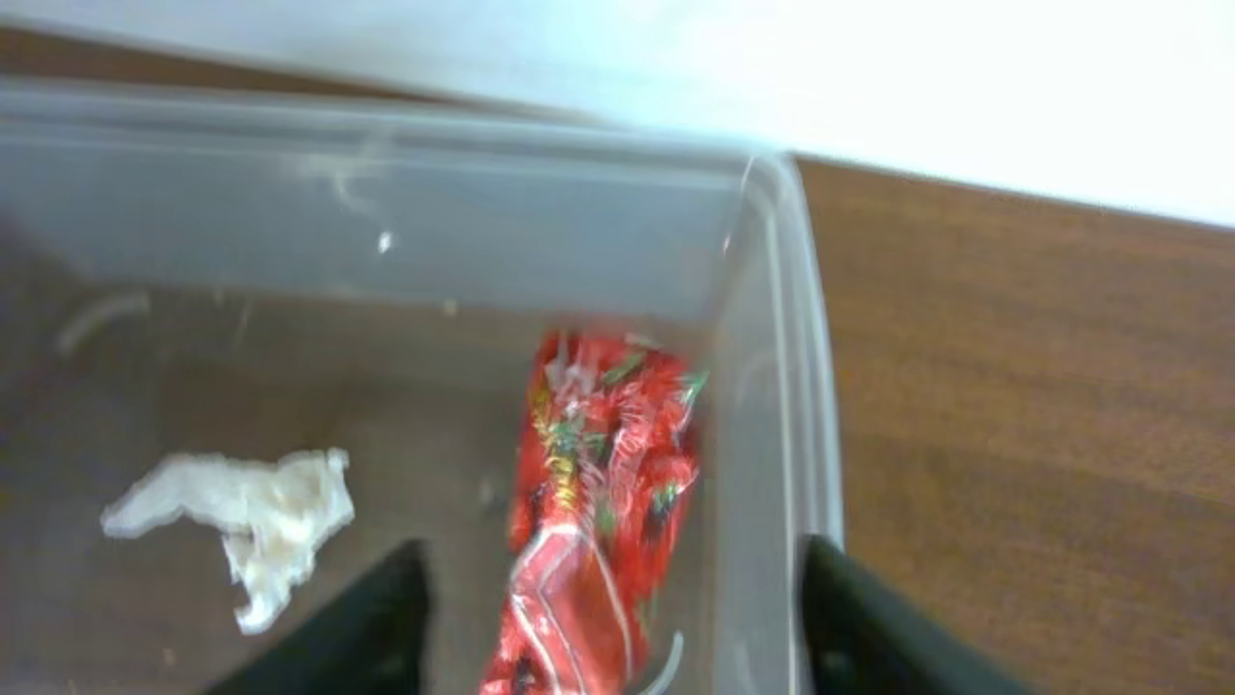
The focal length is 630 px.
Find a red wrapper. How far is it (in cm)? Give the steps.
Pixel: (606, 473)
Edge pixels: (513, 509), (676, 535)
Span in the image = sqrt((676 - 513)^2 + (535 - 509)^2) = 165 px
Real span ≈ 5.9 cm
Distance from the camera = focal length * real span / span in the image = 630 * 5.9 / 165 = 22.5 cm
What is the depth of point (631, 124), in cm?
34.4
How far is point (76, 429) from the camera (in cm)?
25.6
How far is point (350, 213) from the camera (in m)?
0.237
